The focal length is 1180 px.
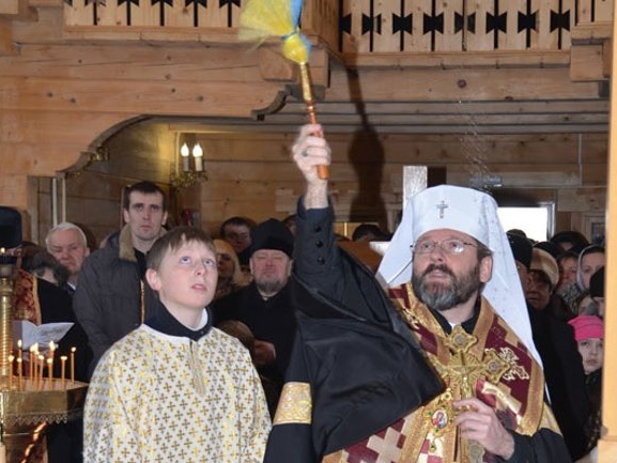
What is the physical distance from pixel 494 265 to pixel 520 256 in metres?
2.57

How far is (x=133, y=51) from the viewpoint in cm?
921

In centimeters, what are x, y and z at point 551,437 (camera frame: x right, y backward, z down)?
(69, -332, 58)

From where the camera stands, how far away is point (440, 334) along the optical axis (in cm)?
338

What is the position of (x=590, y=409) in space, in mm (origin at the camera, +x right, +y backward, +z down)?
(1196, -4968, 752)

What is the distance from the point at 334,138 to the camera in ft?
46.3

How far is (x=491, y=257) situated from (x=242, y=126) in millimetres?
9395

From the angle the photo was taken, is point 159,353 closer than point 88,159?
Yes

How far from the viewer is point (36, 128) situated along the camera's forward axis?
930cm

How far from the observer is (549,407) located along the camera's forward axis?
3.40m

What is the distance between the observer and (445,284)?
11.1 feet

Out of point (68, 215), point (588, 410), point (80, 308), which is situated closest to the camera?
point (588, 410)

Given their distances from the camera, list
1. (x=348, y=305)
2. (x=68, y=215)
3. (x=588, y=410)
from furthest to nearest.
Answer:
1. (x=68, y=215)
2. (x=588, y=410)
3. (x=348, y=305)

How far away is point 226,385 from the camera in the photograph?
4.14m

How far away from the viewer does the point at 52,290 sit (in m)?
6.33

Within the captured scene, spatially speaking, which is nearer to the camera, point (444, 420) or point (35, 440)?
point (444, 420)

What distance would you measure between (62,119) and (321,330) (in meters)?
6.60

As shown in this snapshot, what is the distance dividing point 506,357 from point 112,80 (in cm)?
634

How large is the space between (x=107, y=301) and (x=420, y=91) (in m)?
4.53

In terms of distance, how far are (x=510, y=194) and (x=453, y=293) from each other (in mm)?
10980

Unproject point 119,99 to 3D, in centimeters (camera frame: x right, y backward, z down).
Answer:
(-147, -921, -102)

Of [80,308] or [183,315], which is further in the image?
[80,308]

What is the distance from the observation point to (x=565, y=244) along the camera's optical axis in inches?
388
